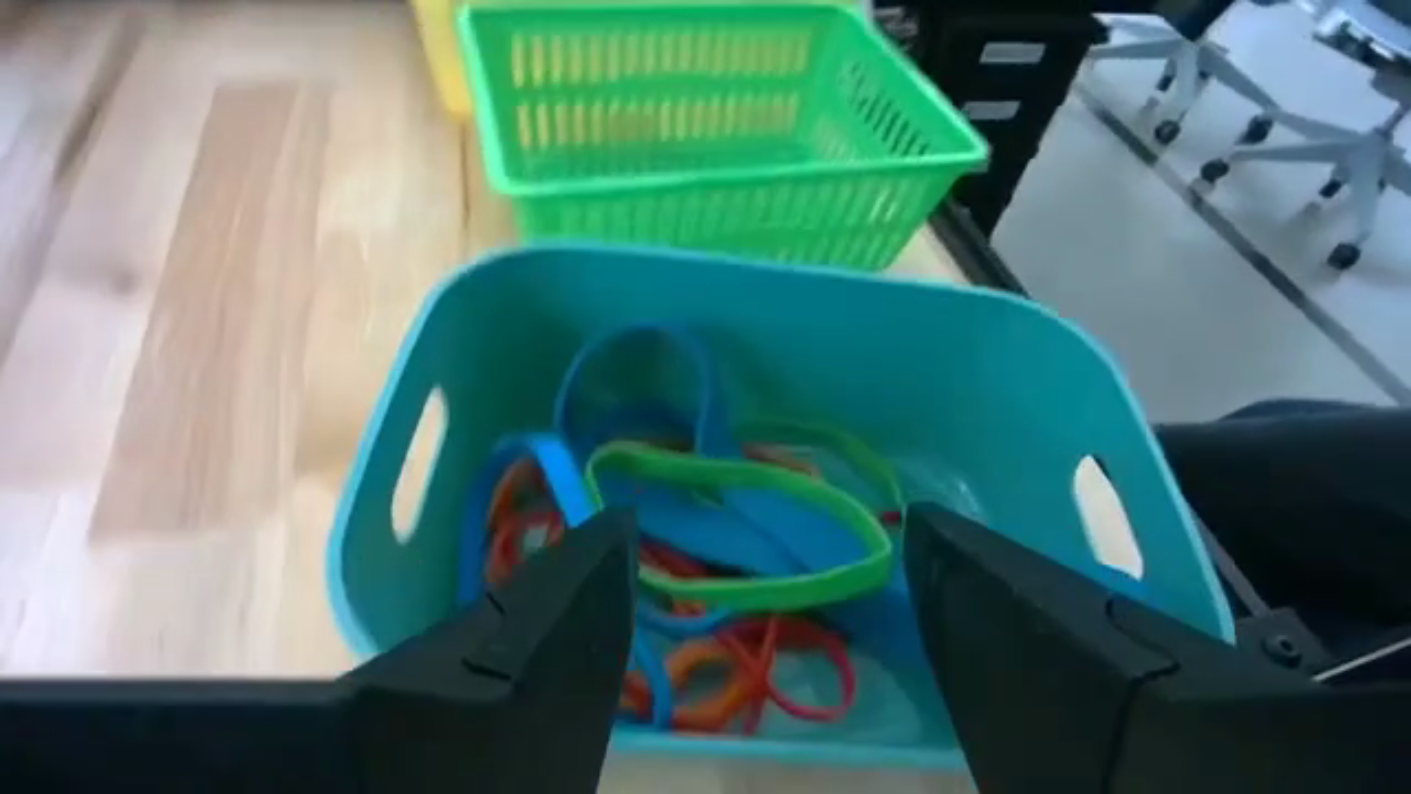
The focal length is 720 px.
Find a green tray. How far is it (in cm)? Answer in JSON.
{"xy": [708, 129], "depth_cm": 29.6}
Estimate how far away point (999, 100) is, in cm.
48.6
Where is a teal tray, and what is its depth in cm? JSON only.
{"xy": [977, 389], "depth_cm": 18.3}
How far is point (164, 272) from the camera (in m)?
0.224
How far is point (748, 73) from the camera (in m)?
0.288
